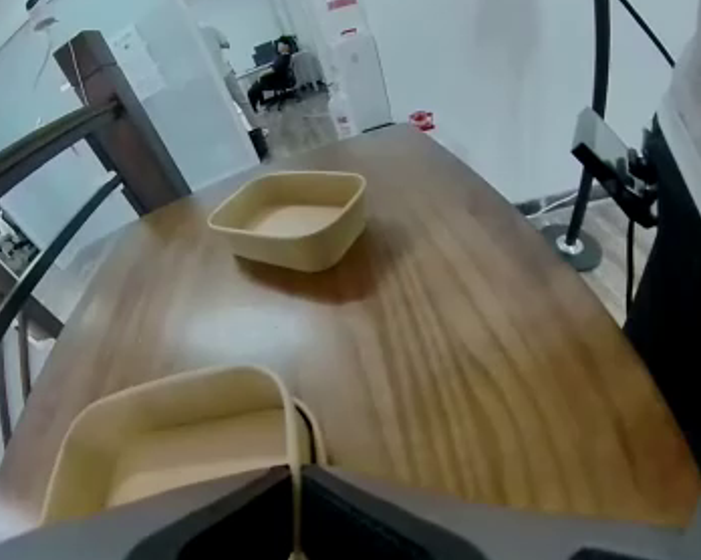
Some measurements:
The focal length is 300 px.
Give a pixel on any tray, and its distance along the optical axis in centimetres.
<162, 446>, 15.3 centimeters
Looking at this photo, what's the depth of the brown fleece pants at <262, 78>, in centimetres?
I can't find the brown fleece pants in this picture.
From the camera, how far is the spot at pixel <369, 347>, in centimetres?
Approximately 21.3 centimeters.
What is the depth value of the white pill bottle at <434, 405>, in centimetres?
I can't see the white pill bottle here.
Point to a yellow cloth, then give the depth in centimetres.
I don't see any yellow cloth in this image.
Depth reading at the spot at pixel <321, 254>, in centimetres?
Approximately 27.2 centimeters.
